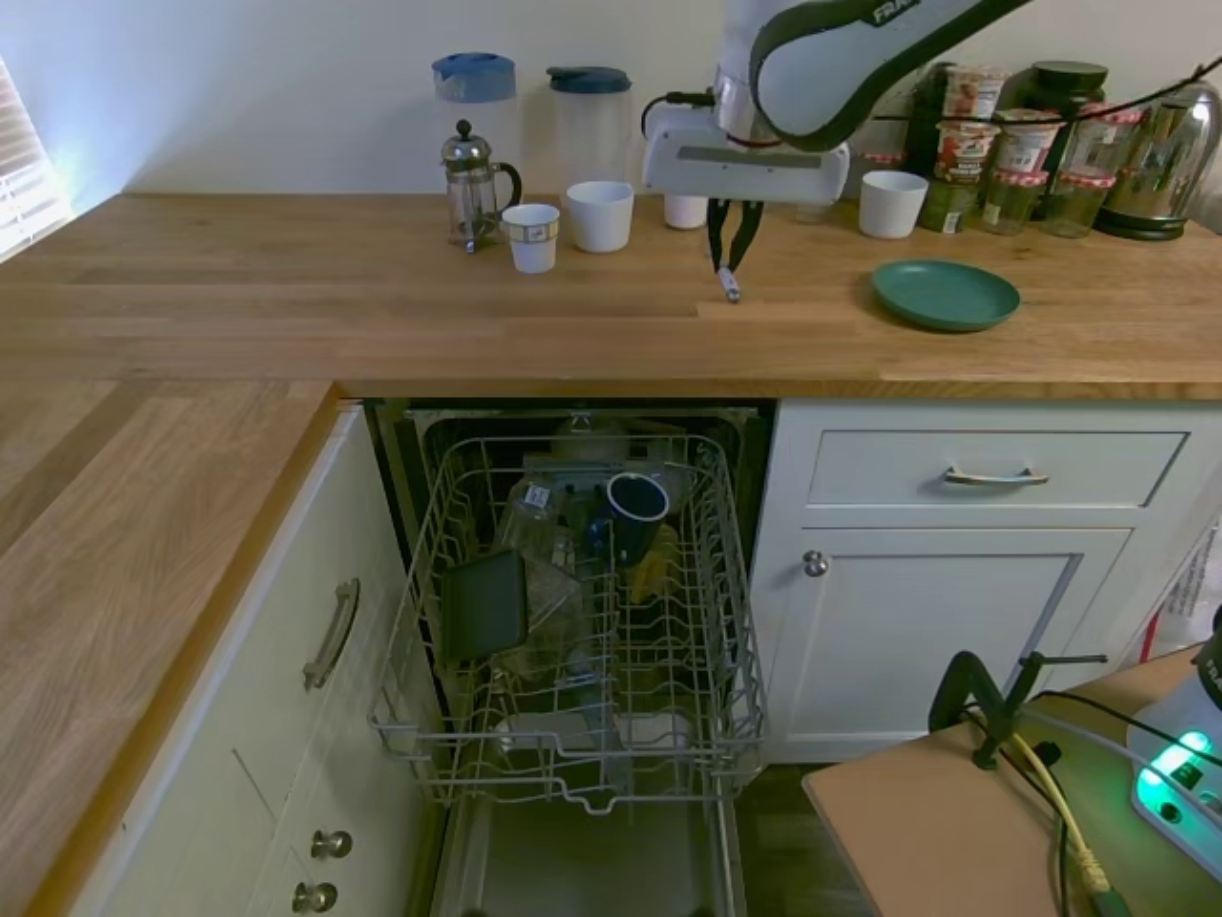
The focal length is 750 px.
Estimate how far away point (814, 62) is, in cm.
52.3
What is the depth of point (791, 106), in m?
0.545
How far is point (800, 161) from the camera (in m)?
0.735
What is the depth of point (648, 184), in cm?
75.8
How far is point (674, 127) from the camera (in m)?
0.710
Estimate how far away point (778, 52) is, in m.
0.536
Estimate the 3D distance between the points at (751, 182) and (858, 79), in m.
0.237
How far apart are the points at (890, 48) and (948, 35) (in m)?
0.035
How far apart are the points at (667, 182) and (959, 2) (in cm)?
33.2
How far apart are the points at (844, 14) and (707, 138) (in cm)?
22.5
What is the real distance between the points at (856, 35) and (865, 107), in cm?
4.8
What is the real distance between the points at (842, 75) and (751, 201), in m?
0.258
